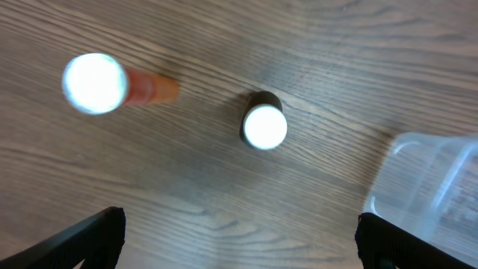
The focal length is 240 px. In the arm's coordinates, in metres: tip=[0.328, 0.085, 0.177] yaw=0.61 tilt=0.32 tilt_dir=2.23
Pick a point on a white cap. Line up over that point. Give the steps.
White cap: pixel (95, 78)
Going straight down, the gripper lands at: (241, 143)
Offset right in the image: about -0.082 m
Offset up in the image: about 0.059 m
Image right, in the arm's axes = (cos(yaw), sin(yaw)) = (cos(0.61), sin(0.61)) = (0.820, 0.573)
Image up, in the arm's axes = (-sin(yaw), cos(yaw)) = (-0.573, 0.820)
Move = offset right * image right + offset up * image up = -0.082 * (0.820, 0.573) + 0.059 * (-0.573, 0.820) = (-0.101, 0.001) m
Goal = tip + move = (0.328, 0.085) + (-0.101, 0.001) = (0.227, 0.086) m
Length of the move = sqrt((-0.101)^2 + 0.001^2) = 0.101 m
Lined up before moving (within 0.02 m)? 0.101 >= 0.02, so no
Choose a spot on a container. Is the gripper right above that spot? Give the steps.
Container: pixel (422, 197)
Going straight down, the gripper lands at: (241, 143)
Offset right in the image: about 0.214 m
Offset up in the image: about -0.062 m
Image right, in the arm's axes = (cos(yaw), sin(yaw)) = (cos(0.61), sin(0.61)) = (0.820, 0.573)
Image up, in the arm's axes = (-sin(yaw), cos(yaw)) = (-0.573, 0.820)
Move = offset right * image right + offset up * image up = 0.214 * (0.820, 0.573) + (-0.062) * (-0.573, 0.820) = (0.211, 0.072) m
Goal = tip + move = (0.328, 0.085) + (0.211, 0.072) = (0.539, 0.157) m
Length of the move = sqrt(0.211^2 + 0.072^2) = 0.223 m
Lined up (within 0.02 m)? 0.223 >= 0.02, so no
